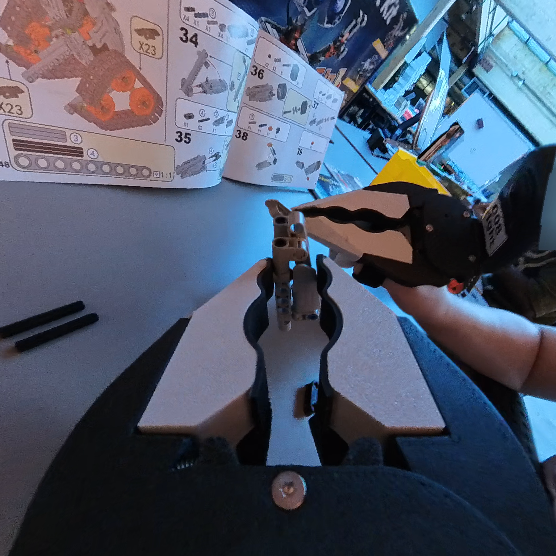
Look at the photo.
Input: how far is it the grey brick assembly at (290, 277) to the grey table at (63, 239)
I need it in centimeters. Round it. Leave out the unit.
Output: 13
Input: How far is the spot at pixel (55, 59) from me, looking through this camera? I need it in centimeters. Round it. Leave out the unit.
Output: 17
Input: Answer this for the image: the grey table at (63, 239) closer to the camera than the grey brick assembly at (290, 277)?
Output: No.
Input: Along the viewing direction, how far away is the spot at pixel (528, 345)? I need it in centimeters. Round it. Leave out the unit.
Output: 34
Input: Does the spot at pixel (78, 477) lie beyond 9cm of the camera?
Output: No.
